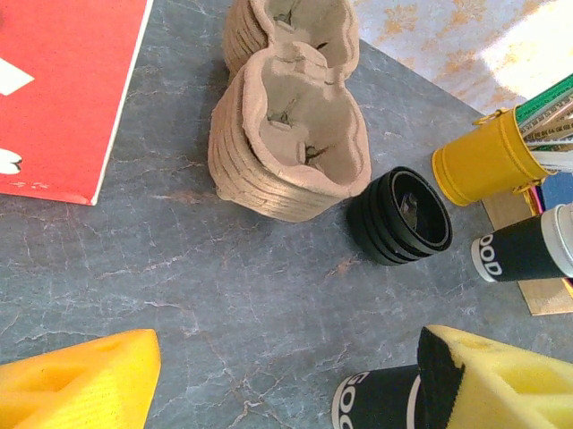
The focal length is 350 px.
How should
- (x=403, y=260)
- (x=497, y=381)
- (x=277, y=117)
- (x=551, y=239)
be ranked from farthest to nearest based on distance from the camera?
(x=551, y=239)
(x=403, y=260)
(x=277, y=117)
(x=497, y=381)

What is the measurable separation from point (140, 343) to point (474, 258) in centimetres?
48.5

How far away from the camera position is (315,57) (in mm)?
268

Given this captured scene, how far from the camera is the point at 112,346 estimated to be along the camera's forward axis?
0.263 ft

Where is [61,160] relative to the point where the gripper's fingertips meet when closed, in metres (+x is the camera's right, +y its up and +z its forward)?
(-0.114, 0.063, 0.084)

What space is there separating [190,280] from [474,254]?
1.277ft

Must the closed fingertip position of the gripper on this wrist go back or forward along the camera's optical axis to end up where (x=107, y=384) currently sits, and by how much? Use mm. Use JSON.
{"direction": "back", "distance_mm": 23}

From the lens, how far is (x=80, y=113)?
14.4 cm

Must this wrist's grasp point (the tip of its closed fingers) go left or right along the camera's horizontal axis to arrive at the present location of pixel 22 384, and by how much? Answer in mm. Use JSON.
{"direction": "left", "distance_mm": 52}

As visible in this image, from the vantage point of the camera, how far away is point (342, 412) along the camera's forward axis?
0.28 meters

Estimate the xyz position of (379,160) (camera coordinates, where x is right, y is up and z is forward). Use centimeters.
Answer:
(11.9, 6.8, 43.2)

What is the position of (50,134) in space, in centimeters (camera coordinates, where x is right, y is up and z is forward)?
(-10.3, 3.6, 15.5)

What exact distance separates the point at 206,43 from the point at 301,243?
216mm

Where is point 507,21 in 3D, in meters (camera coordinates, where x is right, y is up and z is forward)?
(0.333, 0.287, 0.516)

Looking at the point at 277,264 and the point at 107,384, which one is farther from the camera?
the point at 277,264

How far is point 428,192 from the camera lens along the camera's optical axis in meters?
0.36

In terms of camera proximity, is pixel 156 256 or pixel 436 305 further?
pixel 436 305

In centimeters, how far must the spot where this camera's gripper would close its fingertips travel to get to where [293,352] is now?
20.8

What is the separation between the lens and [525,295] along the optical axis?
1.688 feet

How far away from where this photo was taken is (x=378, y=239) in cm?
32.4

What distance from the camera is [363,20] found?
508mm

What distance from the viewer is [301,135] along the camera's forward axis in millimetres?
292

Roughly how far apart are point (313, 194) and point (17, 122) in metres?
0.16

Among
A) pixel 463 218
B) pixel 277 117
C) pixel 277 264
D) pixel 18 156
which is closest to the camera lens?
pixel 18 156

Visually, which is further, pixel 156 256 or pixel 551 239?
pixel 551 239

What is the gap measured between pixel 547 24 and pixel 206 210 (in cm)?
58.6

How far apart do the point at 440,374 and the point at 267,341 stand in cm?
21.2
